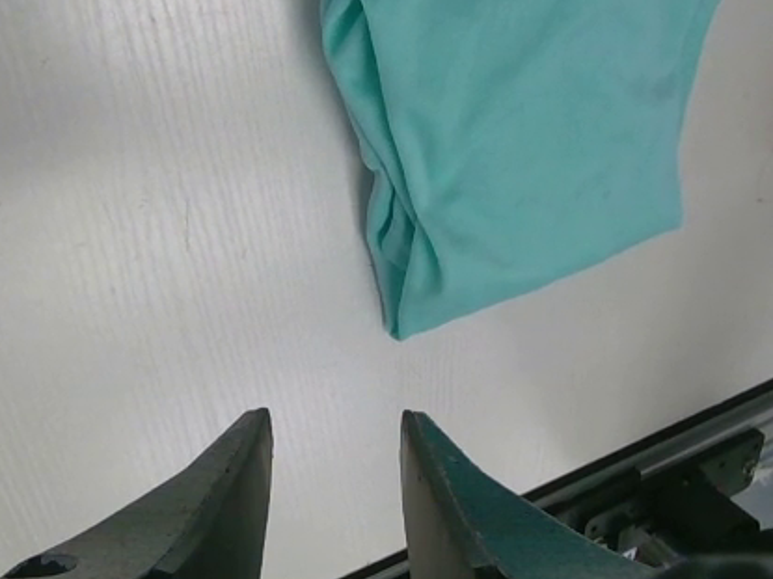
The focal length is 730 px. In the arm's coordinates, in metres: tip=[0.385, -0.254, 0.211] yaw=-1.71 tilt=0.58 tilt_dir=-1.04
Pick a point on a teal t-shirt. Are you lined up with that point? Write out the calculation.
Teal t-shirt: pixel (513, 25)
Spot straight below the gripper: (124, 164)
Error right in the picture ≈ 0.151 m
Error up in the picture ≈ 0.048 m
Picture right, in the arm's axes = (cos(yaw), sin(yaw)) = (cos(-1.71), sin(-1.71)) = (-0.139, -0.990)
Picture up, in the arm's axes = (-sin(yaw), cos(yaw)) = (0.990, -0.139)
Move = error right × picture right + error up × picture up = 0.151 × (-0.139, -0.990) + 0.048 × (0.990, -0.139) = (0.027, -0.156) m
Target = tip + move = (0.385, -0.254) + (0.027, -0.156) = (0.412, -0.410) m
Length of the move = √(0.027² + (-0.156)²) = 0.158 m
Lined up (within 0.02 m)? 0.158 ≥ 0.02, so no
